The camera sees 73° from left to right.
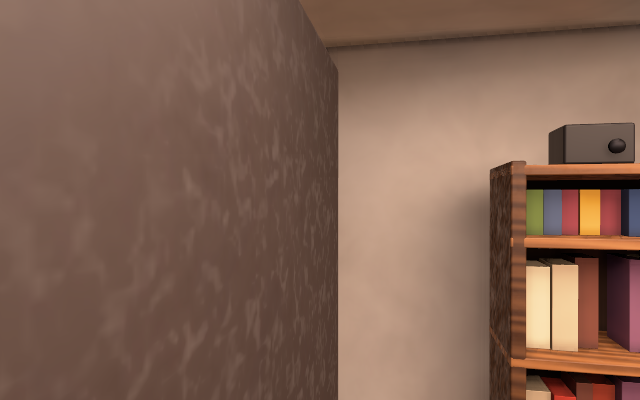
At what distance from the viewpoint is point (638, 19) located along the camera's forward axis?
1.858 m

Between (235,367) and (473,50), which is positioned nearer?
(235,367)

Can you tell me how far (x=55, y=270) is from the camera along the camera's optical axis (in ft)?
0.704

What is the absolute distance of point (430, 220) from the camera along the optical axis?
2.095 metres

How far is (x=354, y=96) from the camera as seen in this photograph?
85.49 inches

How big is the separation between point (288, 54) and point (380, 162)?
1.561 metres

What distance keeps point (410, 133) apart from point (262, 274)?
173.1 cm

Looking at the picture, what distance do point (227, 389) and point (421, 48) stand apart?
2011 mm

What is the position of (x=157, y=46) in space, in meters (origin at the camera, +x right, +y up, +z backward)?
(-0.114, 0.108, -0.301)

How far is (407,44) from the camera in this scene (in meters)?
2.117

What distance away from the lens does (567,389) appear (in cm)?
154.1

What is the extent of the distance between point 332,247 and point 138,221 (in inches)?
28.24

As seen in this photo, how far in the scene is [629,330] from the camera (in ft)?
4.854

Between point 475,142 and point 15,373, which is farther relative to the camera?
point 475,142

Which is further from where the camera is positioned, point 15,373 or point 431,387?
point 431,387

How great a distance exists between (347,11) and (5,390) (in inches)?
72.10

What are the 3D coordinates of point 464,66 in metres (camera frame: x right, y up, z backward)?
(0.693, 0.641, -2.062)

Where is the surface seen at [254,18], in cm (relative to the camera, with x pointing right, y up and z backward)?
(-7.4, 20.6, -48.8)

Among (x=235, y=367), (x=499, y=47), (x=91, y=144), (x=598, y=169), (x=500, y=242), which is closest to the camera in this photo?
(x=91, y=144)

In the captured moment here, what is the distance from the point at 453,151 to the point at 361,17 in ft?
2.480

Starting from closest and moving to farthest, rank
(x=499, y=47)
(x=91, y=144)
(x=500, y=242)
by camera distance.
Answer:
1. (x=91, y=144)
2. (x=500, y=242)
3. (x=499, y=47)

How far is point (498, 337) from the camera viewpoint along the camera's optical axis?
1.628 meters

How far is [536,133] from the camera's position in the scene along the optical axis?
1996mm
